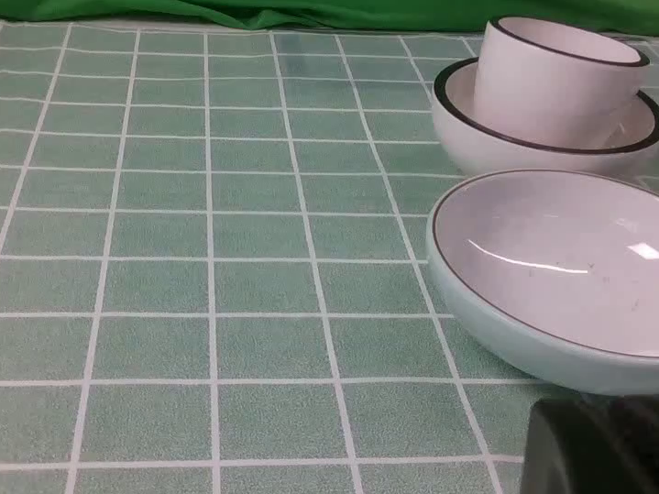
- Could a parallel gripper set to 13 centimetres close around the cup?
- yes
